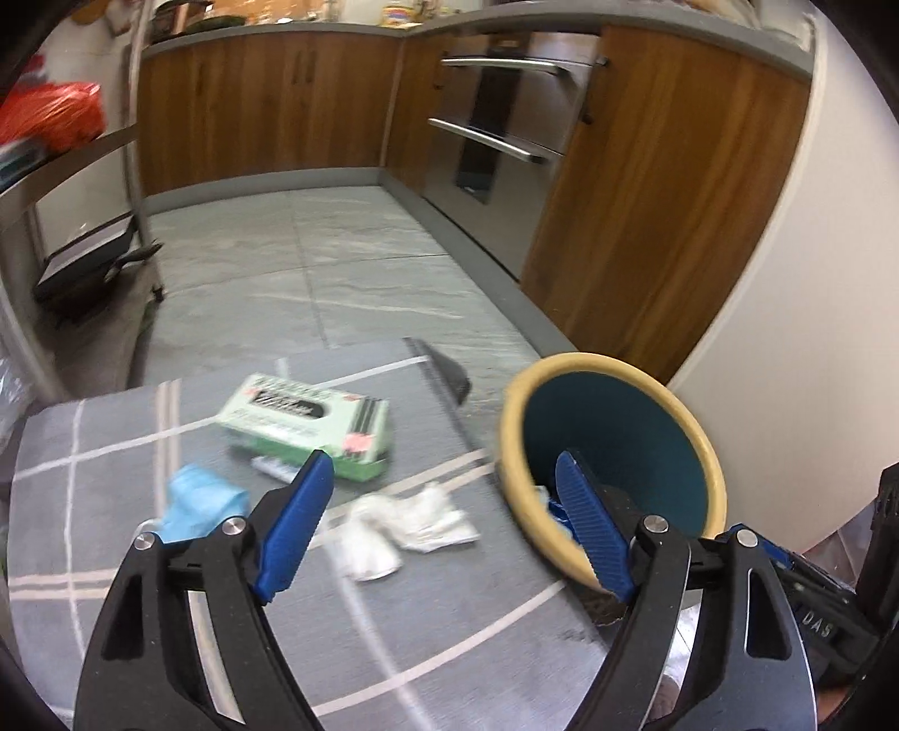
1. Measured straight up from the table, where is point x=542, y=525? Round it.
3 centimeters
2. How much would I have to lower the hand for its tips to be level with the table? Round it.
13 centimeters
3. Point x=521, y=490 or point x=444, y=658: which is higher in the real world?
Point x=521, y=490
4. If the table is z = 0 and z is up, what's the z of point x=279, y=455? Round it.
2 centimeters
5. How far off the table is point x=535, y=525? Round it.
3 centimeters
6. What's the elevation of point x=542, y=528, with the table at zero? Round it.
3 centimeters
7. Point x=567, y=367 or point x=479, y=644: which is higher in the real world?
Point x=567, y=367
